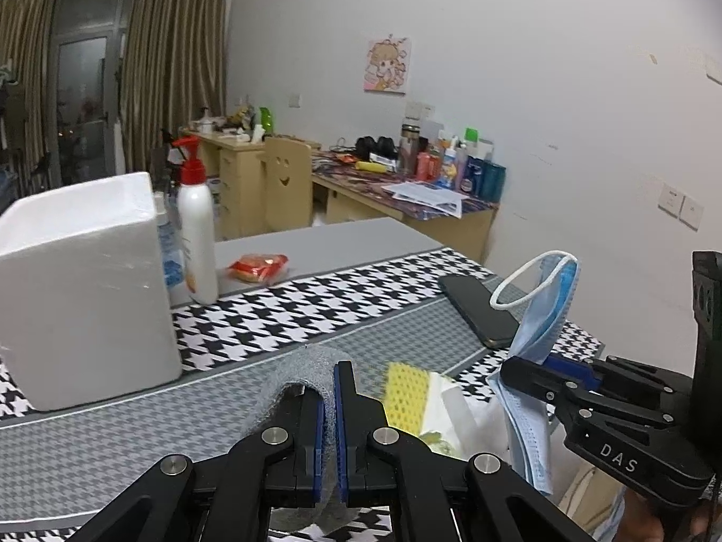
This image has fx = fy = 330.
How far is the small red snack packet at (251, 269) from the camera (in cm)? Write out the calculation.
Actual size ≈ 7.7 cm
Edge pixels: (228, 269), (283, 269)
Size in pixels = 283 - 228 = 55 px
Distance = focal length · actual size / size in pixels = 330 · 7.7 / 55 = 46.2 cm
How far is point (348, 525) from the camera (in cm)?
18.3
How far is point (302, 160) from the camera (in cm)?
109.4
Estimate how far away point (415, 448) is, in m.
0.072
